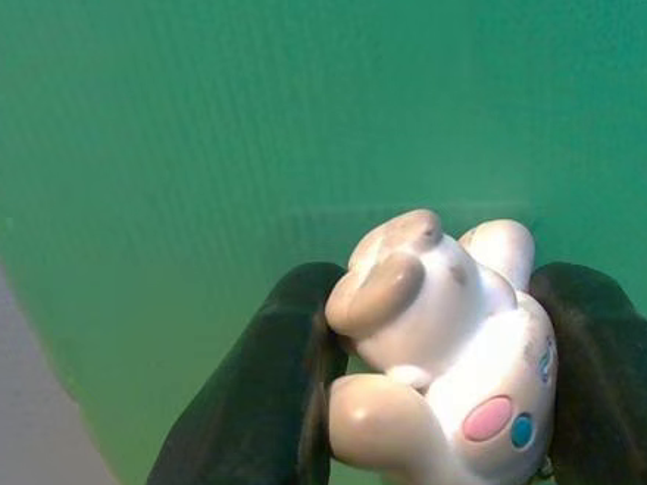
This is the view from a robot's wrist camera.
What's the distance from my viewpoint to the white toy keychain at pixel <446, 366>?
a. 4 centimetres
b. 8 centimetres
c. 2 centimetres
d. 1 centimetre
b
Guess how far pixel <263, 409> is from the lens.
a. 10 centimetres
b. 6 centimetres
b
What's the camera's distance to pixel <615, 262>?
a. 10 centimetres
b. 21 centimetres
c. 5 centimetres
a
